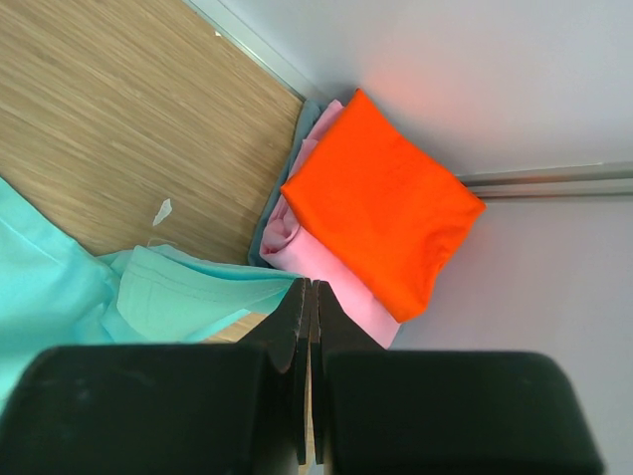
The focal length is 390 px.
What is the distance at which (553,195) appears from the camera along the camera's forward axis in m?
0.459

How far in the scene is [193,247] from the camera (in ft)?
1.286

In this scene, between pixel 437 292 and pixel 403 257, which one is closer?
pixel 403 257

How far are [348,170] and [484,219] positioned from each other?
0.234 m

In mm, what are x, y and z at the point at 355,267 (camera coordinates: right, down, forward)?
(40, 31, 401)

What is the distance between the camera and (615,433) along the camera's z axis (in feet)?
1.085

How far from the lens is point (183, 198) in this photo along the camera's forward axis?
0.384m

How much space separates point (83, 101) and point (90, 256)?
13.2 cm

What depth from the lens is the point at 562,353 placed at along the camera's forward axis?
1.264ft

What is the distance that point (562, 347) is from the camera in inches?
15.27

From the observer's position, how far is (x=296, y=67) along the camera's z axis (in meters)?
0.455

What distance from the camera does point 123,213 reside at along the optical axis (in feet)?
1.156

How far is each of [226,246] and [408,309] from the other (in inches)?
8.38

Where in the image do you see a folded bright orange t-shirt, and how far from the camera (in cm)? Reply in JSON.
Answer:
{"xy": [380, 213], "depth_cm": 41.1}

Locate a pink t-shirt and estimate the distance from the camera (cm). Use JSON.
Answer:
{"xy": [297, 240], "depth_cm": 37.3}

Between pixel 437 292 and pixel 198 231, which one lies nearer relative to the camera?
pixel 198 231

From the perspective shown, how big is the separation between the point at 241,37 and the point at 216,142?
0.396 feet

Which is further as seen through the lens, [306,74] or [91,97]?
[306,74]

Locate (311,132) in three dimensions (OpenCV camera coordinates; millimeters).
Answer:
(-6, -116, 431)

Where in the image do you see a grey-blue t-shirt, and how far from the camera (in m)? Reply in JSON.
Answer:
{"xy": [302, 123], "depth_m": 0.443}
